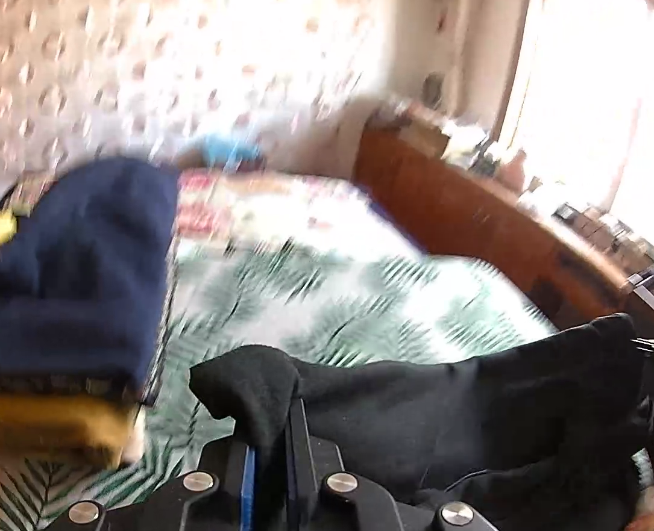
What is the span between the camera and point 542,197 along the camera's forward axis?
4.728ft

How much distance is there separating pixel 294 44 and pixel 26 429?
2.123 metres

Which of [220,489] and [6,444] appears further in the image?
[6,444]

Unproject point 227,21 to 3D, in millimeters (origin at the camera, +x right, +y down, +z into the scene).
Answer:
(-450, -1302, 1604)

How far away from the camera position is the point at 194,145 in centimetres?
189.1

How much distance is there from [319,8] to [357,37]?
0.288 metres

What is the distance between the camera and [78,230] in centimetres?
23.7

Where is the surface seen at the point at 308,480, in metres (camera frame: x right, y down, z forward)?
(-0.003, 0.048, 0.074)

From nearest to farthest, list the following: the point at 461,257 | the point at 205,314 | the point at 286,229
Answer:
the point at 205,314 < the point at 286,229 < the point at 461,257

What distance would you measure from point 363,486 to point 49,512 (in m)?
0.209

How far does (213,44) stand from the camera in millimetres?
1643

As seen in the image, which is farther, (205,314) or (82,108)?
(82,108)

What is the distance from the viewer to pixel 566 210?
1.479 meters

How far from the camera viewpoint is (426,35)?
205.8 centimetres

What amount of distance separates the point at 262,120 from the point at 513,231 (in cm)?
141.2

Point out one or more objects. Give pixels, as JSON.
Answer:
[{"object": "black garment", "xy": [449, 415]}]

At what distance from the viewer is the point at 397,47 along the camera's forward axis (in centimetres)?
205.3

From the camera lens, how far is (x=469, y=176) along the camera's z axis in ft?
5.393
